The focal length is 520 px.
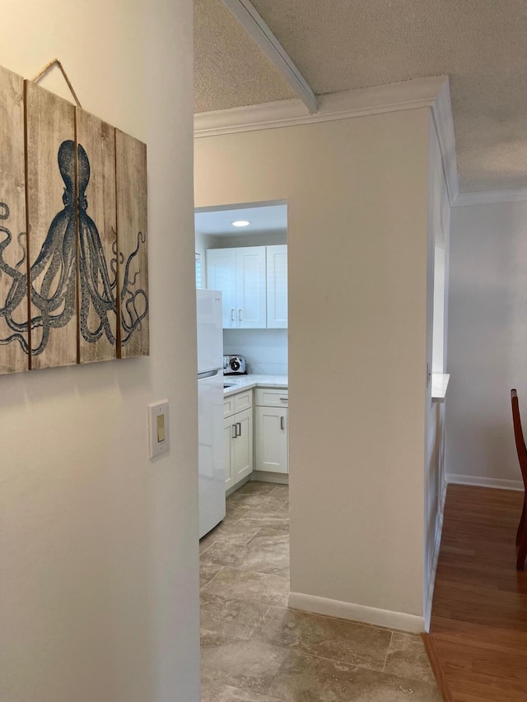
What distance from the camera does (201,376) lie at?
3402mm

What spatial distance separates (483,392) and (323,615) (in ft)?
8.67

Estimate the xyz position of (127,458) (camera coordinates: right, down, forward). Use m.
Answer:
(-0.28, 0.22, 1.04)

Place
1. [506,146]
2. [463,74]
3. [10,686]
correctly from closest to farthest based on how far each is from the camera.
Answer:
[10,686], [463,74], [506,146]

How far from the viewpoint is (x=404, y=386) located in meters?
2.38

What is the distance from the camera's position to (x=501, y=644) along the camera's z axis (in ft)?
7.63

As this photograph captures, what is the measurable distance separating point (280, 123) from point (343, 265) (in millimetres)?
749

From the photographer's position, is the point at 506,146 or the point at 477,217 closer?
the point at 506,146

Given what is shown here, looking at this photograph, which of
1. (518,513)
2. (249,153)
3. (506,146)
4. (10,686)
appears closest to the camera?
(10,686)

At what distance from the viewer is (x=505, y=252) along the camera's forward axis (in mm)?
4324

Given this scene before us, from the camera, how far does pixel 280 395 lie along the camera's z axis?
4.61m

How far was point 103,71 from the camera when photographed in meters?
0.96

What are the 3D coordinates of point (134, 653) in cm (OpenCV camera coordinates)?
(-27, 63, 108)

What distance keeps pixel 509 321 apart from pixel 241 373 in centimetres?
259

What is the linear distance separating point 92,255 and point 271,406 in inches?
151

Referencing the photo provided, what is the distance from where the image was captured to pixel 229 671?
2137mm

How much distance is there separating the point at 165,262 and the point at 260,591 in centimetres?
220

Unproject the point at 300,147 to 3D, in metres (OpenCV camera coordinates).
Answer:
(0.17, -0.97, 2.47)

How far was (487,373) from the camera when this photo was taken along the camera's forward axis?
14.5 ft

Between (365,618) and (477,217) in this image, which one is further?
(477,217)

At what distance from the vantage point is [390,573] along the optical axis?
244 cm

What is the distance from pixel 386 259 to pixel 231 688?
191 centimetres

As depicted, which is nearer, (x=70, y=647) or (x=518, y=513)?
(x=70, y=647)
